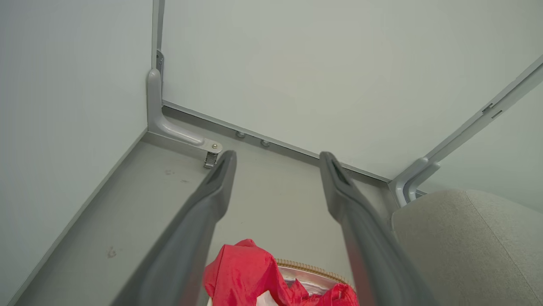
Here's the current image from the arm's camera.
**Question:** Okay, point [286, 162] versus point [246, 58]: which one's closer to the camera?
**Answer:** point [246, 58]

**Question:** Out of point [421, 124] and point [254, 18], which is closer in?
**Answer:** point [254, 18]

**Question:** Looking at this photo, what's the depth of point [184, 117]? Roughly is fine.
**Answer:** 768 millimeters

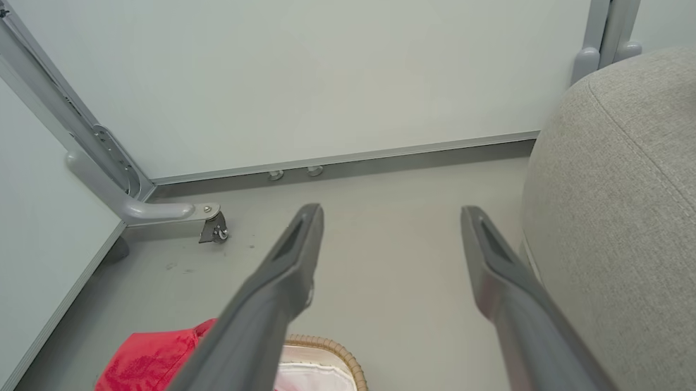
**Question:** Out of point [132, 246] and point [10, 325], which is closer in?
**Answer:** point [10, 325]

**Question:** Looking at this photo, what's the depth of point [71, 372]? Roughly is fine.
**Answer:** 630 millimeters

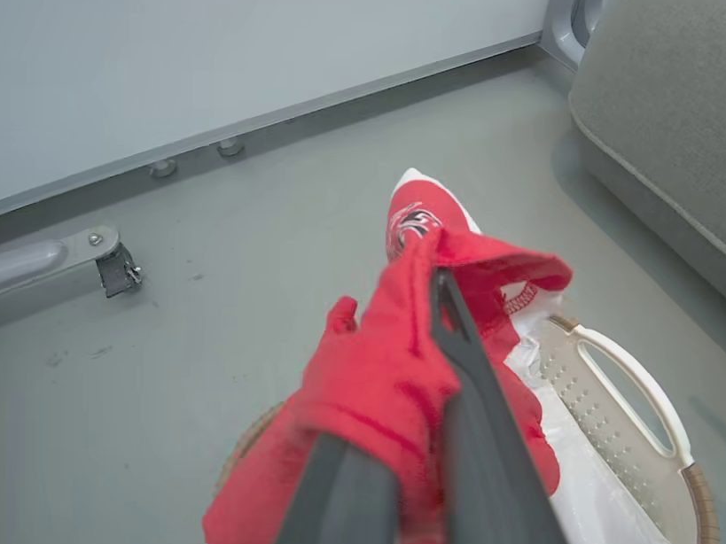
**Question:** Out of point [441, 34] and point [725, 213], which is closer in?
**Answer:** point [725, 213]

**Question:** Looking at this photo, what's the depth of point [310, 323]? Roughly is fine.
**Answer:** 525 millimeters

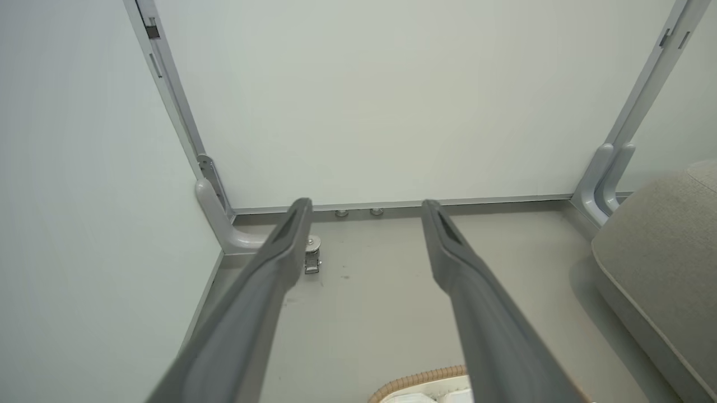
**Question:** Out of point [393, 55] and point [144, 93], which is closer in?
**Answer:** point [144, 93]

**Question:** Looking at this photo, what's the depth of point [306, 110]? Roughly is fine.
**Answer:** 559 millimeters

